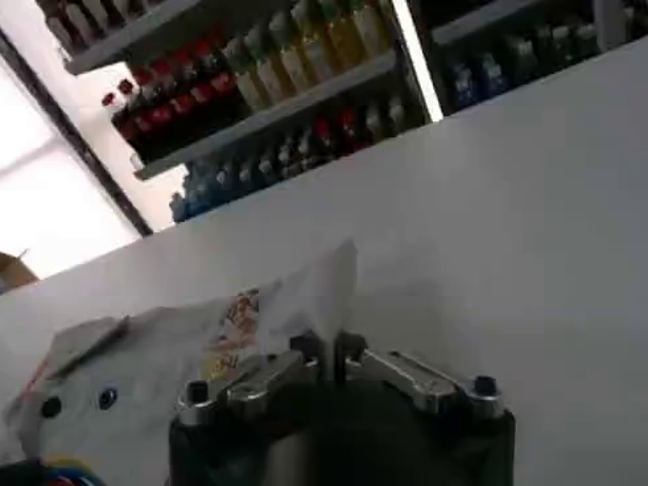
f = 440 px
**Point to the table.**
(576, 238)

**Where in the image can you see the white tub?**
I don't see any white tub in this image.

